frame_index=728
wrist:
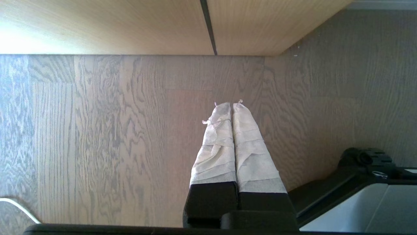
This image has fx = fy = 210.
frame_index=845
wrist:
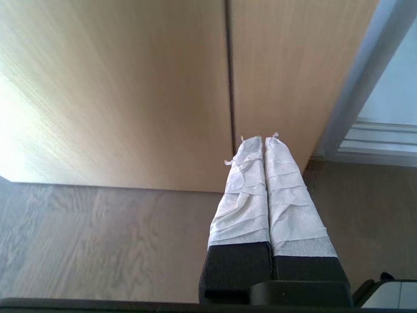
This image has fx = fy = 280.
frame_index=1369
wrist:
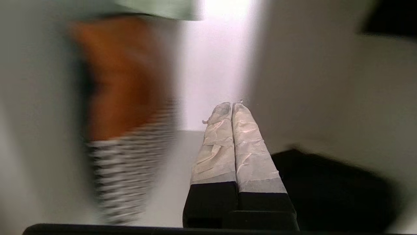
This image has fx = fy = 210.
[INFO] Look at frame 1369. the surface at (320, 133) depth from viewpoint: 767 millimeters
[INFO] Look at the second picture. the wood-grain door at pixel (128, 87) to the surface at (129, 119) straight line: 87 millimeters
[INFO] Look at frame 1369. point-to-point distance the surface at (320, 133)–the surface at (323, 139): 35 millimeters
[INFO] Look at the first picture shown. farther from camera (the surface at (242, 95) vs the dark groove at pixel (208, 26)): The surface at (242, 95)
